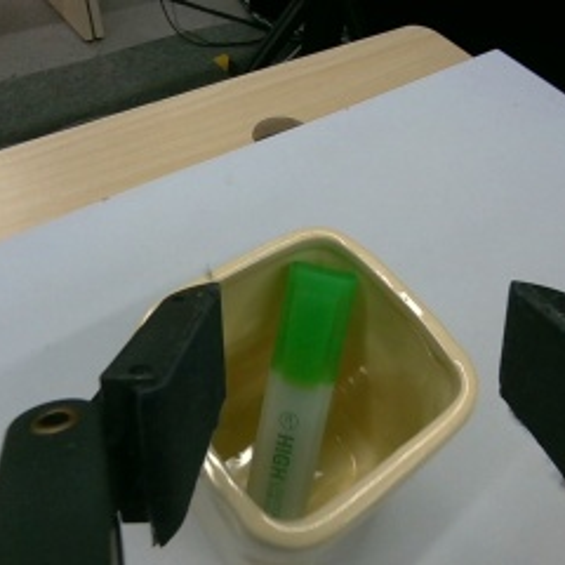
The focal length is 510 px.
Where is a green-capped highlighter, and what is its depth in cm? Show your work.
Position in the image: (321, 290)
Edge pixels: (267, 385), (329, 398)
Size in pixels = sqrt((329 - 267)^2 + (398 - 385)^2) = 63 px
Actual size: about 2.3 cm
Depth = focal length * actual size / size in pixels = 510 * 2.3 / 63 = 18.6 cm
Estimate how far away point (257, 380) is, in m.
0.216
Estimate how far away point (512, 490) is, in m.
0.249
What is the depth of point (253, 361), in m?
0.204
